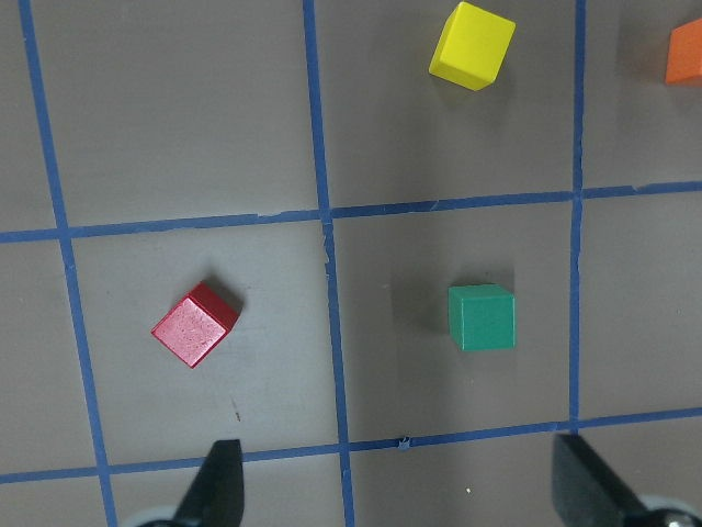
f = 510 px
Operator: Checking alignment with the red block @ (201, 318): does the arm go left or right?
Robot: Left for the red block @ (201, 318).
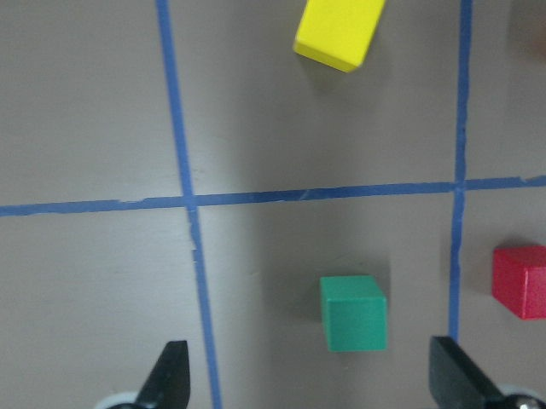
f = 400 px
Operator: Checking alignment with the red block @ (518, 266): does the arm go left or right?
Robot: Right for the red block @ (518, 266).
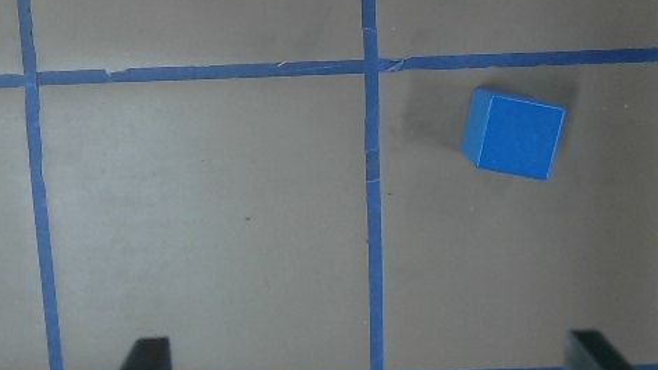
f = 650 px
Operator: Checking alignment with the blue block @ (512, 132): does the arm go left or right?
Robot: Right for the blue block @ (512, 132).
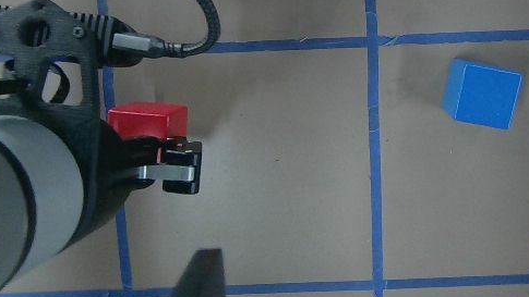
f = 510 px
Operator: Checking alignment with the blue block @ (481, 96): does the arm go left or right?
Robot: Right for the blue block @ (481, 96).
